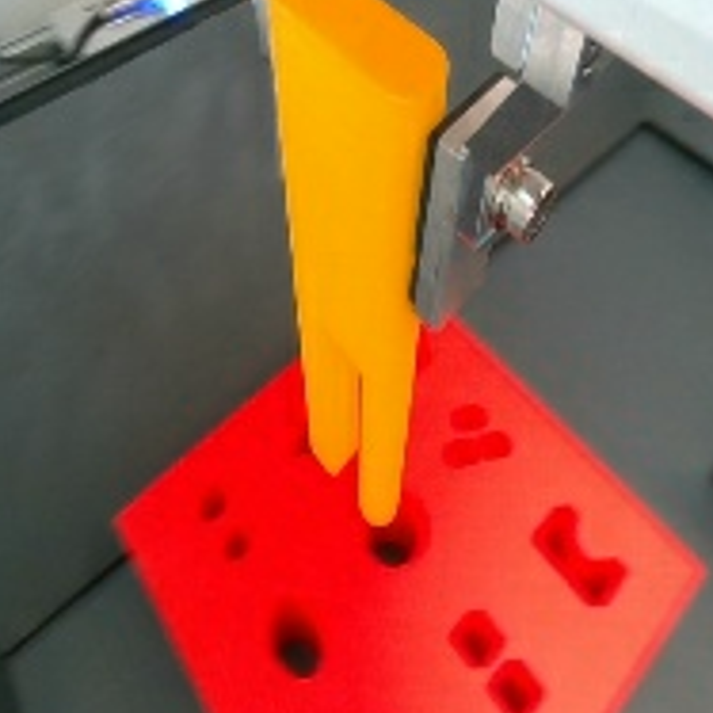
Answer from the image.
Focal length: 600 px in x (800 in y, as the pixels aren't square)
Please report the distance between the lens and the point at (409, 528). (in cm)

about 35.6 centimetres

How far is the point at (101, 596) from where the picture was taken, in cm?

about 36.7 centimetres

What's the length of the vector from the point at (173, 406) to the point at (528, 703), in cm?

about 24.5 centimetres

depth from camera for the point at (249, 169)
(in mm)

about 404 millimetres

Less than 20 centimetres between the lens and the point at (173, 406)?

no

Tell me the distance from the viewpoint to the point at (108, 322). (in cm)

about 36.4 centimetres

